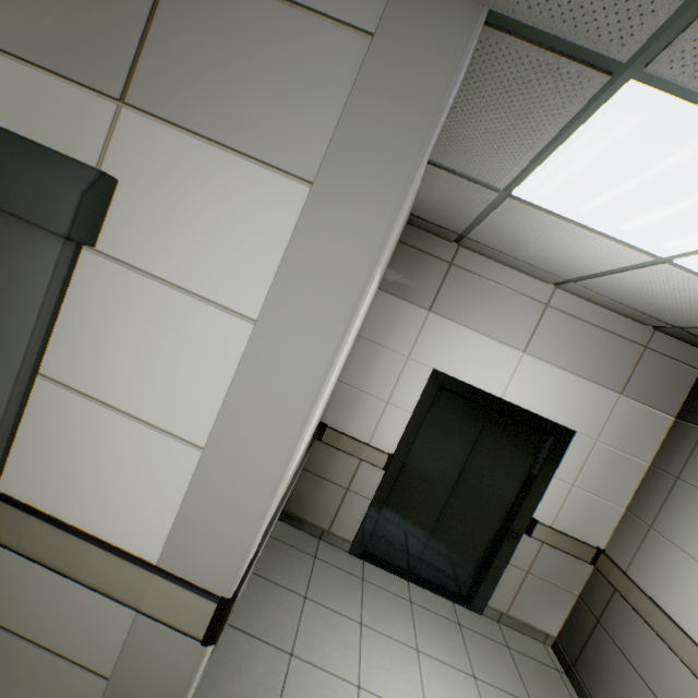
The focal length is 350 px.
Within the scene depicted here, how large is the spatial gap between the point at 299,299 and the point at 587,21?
1.15m

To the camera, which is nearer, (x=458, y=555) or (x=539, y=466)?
(x=539, y=466)

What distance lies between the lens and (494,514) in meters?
3.64

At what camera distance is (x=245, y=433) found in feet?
3.98

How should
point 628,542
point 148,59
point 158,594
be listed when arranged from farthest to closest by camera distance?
1. point 628,542
2. point 158,594
3. point 148,59

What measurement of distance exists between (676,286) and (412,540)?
319 cm

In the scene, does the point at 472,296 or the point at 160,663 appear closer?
the point at 160,663

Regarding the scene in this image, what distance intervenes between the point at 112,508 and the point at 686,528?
13.2 ft

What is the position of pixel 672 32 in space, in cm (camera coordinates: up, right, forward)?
(85, 87, 94)

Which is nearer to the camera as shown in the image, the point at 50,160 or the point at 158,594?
the point at 50,160

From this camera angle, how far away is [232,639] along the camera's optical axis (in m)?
2.30

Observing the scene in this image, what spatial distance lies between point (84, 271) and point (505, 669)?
4.23m

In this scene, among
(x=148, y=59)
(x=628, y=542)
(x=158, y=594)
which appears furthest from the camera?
(x=628, y=542)

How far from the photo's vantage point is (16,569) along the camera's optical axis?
1341 millimetres

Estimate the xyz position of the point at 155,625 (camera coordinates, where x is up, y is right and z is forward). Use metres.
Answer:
(-1.02, -0.72, 1.29)

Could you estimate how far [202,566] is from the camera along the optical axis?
49.6 inches

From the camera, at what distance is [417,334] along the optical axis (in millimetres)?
3455

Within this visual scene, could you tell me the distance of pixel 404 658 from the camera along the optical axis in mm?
2713

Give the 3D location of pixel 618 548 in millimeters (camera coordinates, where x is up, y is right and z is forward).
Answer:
(-1897, 2573, 3326)

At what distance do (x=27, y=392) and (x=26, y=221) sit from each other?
23.7 inches

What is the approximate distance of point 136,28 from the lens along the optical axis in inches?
46.1

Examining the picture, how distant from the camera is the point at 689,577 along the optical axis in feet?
8.78

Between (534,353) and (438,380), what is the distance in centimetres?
96
